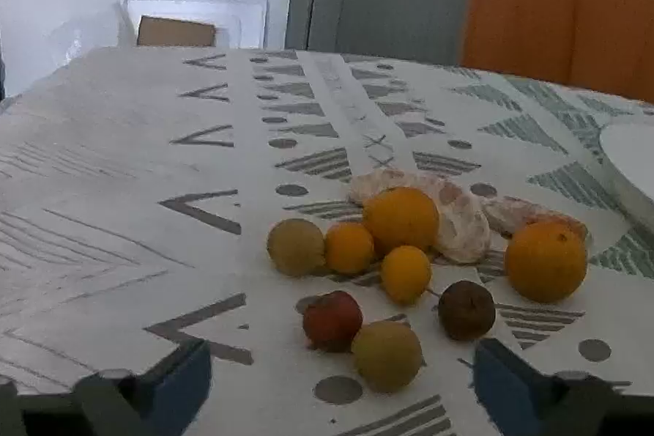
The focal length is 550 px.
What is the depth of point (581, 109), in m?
0.545
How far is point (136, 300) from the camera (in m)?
0.225
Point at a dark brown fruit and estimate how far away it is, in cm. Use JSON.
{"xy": [466, 310], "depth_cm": 23.2}
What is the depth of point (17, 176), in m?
0.290
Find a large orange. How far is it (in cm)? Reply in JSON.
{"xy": [543, 253], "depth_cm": 25.6}
